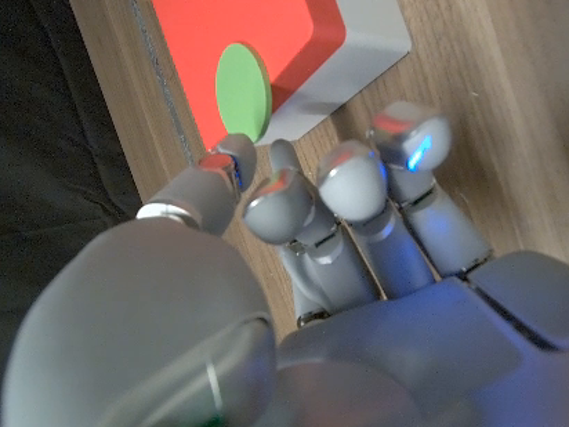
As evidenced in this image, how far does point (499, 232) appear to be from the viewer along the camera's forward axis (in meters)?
0.162

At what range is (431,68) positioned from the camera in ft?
0.568

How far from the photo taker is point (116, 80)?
1.870 feet

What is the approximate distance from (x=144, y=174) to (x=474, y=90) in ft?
1.786

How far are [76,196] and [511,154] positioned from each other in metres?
0.666

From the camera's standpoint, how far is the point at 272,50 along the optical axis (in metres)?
0.156

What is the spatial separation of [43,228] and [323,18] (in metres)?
0.607

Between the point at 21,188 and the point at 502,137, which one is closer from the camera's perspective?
the point at 502,137

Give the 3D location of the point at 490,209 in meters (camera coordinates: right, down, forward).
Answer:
(0.118, -0.002, 0.162)

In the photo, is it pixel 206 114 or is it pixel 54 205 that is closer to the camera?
pixel 206 114

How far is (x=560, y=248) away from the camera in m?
0.141

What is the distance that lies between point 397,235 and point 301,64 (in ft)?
0.331

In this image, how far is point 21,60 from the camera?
0.605 meters

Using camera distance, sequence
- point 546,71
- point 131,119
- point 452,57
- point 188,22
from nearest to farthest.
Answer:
point 546,71, point 452,57, point 188,22, point 131,119

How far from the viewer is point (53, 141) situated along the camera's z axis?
60.3 centimetres

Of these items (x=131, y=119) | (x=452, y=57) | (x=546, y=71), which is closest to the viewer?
(x=546, y=71)

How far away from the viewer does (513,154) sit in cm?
15.0

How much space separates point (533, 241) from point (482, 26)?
0.106 meters

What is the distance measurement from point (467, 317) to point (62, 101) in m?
0.741

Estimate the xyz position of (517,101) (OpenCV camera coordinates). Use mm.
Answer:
(118, -52, 145)

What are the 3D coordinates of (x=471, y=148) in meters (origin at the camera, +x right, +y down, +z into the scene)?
(0.107, -0.034, 0.165)

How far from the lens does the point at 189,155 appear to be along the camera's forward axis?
42.7 centimetres

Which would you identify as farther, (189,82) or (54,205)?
(54,205)
